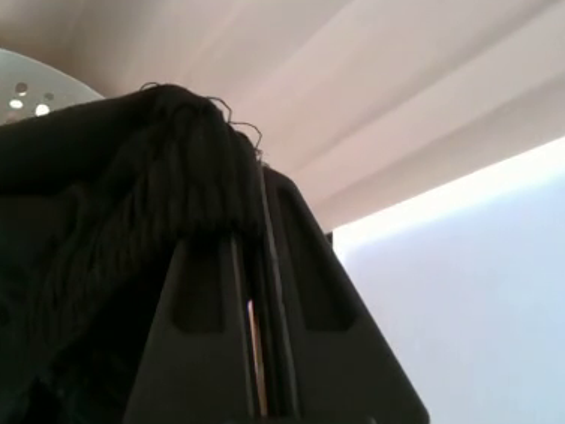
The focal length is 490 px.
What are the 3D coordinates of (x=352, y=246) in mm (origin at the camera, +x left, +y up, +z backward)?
(-149, -76, -1116)

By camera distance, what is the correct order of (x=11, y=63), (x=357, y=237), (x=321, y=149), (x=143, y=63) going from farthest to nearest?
(x=357, y=237) > (x=321, y=149) > (x=143, y=63) > (x=11, y=63)

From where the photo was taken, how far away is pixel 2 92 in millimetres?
575

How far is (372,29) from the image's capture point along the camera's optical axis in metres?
0.672

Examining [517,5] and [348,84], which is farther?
[348,84]

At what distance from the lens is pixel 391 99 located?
791mm

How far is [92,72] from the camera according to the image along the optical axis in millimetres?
781

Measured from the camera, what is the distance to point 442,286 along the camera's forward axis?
0.908 metres

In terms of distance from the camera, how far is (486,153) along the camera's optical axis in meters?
0.881

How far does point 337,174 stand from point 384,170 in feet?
0.282

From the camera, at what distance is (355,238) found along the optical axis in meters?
1.118

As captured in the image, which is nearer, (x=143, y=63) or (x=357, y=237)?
(x=143, y=63)

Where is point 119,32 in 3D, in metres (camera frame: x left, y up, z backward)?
(0.240, 0.265, -0.694)

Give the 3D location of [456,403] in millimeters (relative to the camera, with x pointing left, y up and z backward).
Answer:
(-262, -294, -807)

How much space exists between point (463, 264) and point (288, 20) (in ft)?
1.669

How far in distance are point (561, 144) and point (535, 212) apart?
0.111 m

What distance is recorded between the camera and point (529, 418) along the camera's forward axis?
2.368 ft

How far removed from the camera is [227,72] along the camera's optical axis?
0.761m

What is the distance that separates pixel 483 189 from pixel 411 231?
0.154 m

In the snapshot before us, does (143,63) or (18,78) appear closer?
(18,78)

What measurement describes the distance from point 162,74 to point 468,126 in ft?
1.623

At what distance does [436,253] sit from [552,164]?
23.2 cm

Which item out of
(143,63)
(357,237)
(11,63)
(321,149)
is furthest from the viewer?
(357,237)
